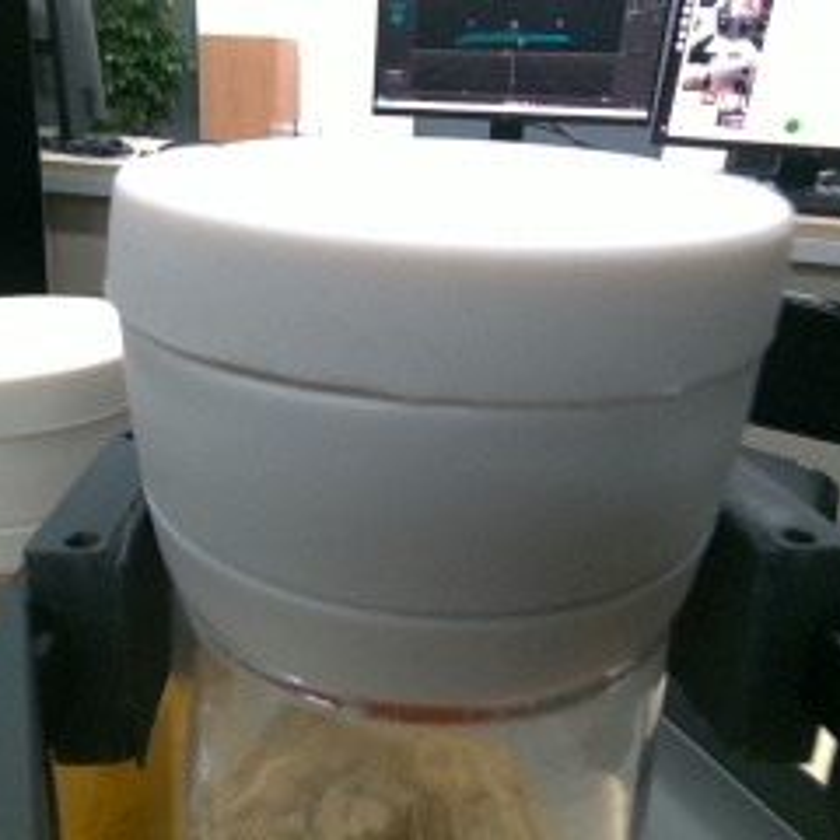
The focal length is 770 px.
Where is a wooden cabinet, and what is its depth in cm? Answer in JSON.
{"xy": [246, 85], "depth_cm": 371.1}
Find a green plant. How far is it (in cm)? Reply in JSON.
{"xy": [141, 61], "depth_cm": 372.5}
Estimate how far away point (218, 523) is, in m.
0.065
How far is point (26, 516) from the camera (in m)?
0.133
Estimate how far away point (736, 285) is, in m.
0.055
